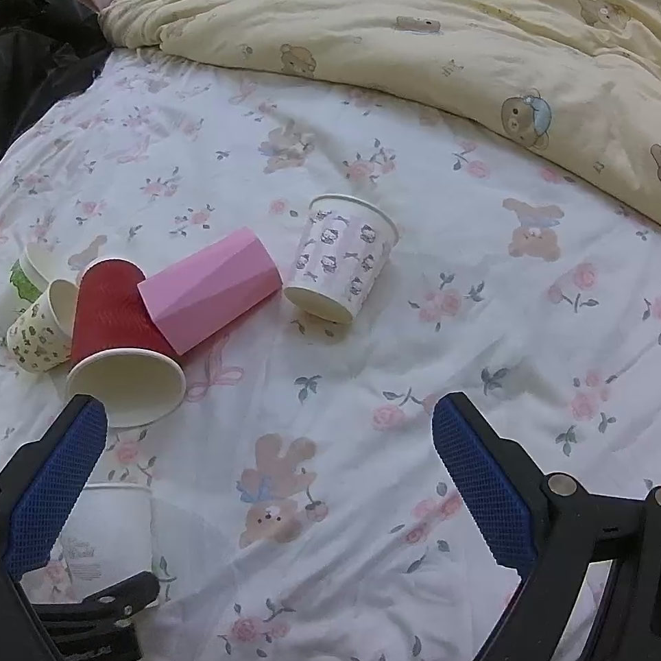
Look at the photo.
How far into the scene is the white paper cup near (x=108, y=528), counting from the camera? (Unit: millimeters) 251 millimeters
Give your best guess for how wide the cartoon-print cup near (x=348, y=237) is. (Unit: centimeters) 5.6 centimeters
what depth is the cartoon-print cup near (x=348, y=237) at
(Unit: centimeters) 27.1 centimeters
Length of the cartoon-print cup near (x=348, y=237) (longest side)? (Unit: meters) 0.084 meters
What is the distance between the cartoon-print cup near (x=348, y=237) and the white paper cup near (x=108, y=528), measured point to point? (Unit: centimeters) 26.7 centimeters
